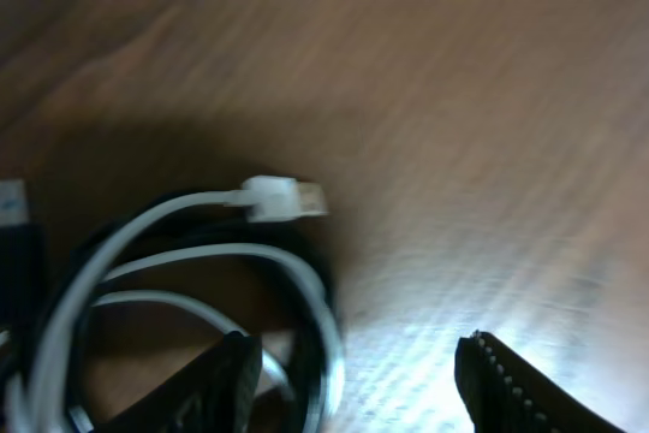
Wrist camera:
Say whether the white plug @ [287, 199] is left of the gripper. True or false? true
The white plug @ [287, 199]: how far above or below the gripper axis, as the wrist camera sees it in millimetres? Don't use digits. nineteen millimetres up
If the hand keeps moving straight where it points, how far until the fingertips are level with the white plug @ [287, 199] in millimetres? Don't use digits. fifty-one millimetres
